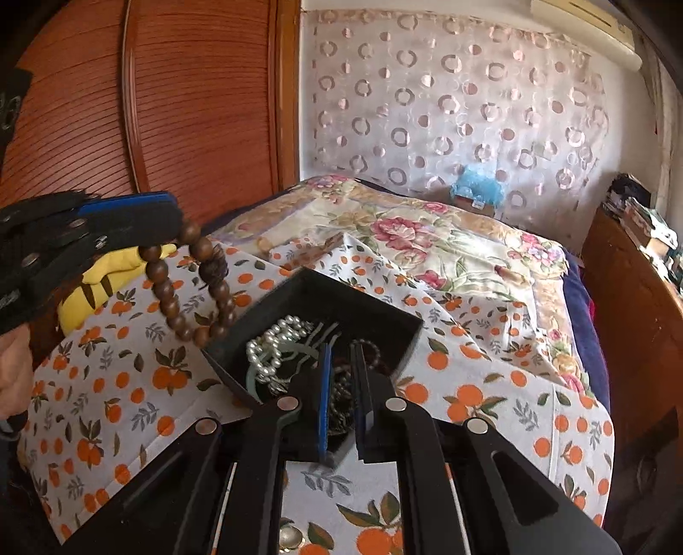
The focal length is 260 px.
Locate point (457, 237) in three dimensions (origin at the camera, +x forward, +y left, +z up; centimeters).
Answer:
(101.7, -49.6, 21.3)

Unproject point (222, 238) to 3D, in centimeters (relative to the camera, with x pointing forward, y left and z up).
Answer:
(81.3, 39.7, 16.6)

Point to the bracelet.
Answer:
(188, 281)

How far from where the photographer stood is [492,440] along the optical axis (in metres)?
0.058

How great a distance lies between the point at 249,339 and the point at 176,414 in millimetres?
104

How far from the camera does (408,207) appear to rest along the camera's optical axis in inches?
47.36

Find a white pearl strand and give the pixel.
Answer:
[272,346]

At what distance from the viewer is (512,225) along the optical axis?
1.611 metres

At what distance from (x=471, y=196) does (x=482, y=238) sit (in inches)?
29.68

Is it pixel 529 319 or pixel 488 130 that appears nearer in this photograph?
pixel 529 319

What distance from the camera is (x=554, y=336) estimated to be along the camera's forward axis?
0.597 meters

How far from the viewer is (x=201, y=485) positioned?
45 mm

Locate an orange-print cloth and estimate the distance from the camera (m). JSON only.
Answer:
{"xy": [127, 384], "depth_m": 0.198}

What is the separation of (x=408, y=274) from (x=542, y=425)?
2.145ft

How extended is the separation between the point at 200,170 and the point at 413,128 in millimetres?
1488

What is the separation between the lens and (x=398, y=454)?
0.217 ft

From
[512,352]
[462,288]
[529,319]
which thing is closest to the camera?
[512,352]

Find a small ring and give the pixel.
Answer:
(290, 535)

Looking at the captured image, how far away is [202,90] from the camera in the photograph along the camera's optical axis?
67.2 cm

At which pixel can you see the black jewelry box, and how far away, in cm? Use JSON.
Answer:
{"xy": [362, 312], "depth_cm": 23.3}

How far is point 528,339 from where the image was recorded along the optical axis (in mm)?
462

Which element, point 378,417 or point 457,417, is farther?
point 457,417
